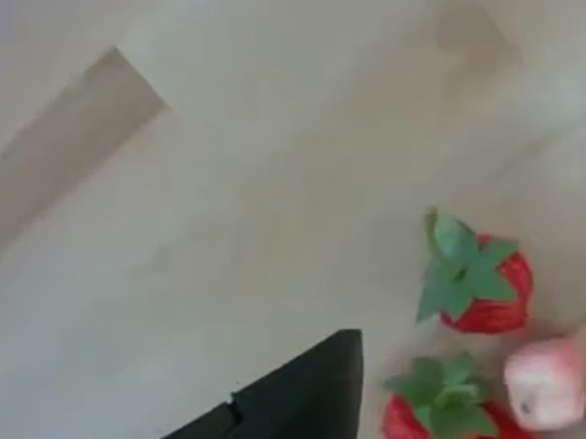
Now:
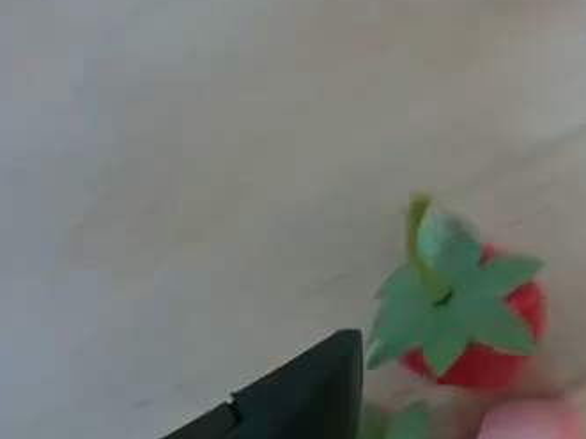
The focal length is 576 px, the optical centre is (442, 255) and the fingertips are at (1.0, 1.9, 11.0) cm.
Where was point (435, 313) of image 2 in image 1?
[455, 285]
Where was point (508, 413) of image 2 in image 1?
[529, 349]
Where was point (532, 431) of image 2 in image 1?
[546, 360]
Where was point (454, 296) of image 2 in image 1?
[466, 272]
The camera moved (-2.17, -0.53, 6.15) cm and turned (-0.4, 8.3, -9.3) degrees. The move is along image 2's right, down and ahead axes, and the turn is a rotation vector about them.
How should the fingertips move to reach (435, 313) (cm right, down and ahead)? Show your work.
In image 1: (455, 285)
Lens distortion: small
With the camera's turn undone = (455, 285) rotated by (0.4, -8.3, 9.3) degrees = (367, 276)
Shift in x = 367 - 435 = -68 px
Pixels from centre = 367 - 442 = -75 px
Depth = (focal length * move right - pixels from centre * move ahead) / shift = (576 * (-2.17) - (-75) * 6.15) / (-68) = (-1249.92 - (-461.25)) / (-68) = -788.67 / (-68) = 11.6 cm
Right of the camera = (x - centre x) * depth / focal length = (435 - 442) * 11.6 / 576 = -0.1 cm
Down from the camera = (y - centre y) * depth / focal length = (313 - 255) * 11.6 / 576 = 1.2 cm
Offset = (right, down, depth) - fingertips = (-0.1, 1.2, 11.6) - (1.0, 1.9, 11.0) = (-1.1, -0.7, 0.6) cm
Would closing now pinch that exact spot? maybe
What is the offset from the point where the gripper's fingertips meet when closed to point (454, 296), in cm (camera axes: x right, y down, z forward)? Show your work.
In image 1: (466, 272)
Lens distortion: small
With the camera's turn undone = (466, 272) rotated by (0.4, -8.3, 9.3) degrees = (380, 265)
Shift in x = 380 - 454 = -74 px
Pixels from centre = 380 - 442 = -62 px
Depth = (focal length * move right - pixels from centre * move ahead) / shift = (576 * (-2.17) - (-62) * 6.15) / (-74) = (-1249.92 - (-381.3)) / (-74) = -868.62 / (-74) = 11.7 cm
Right of the camera = (x - centre x) * depth / focal length = (454 - 442) * 11.7 / 576 = 0.2 cm
Down from the camera = (y - centre y) * depth / focal length = (296 - 255) * 11.7 / 576 = 0.8 cm
Offset = (right, down, depth) - fingertips = (0.2, 0.8, 11.7) - (1.0, 1.9, 11.0) = (-0.8, -1.1, 0.7) cm
Would closing now pinch that exact spot? maybe
